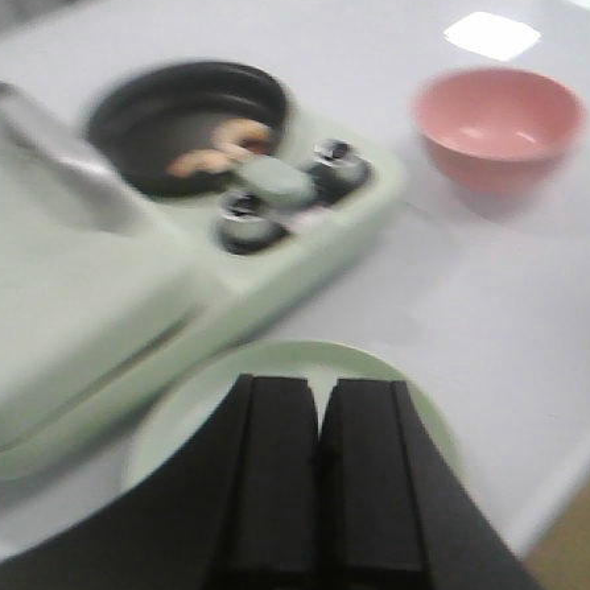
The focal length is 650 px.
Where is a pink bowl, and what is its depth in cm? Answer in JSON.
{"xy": [496, 126], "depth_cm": 56.7}
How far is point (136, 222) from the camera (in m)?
0.368
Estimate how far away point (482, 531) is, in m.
0.077
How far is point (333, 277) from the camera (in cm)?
48.7
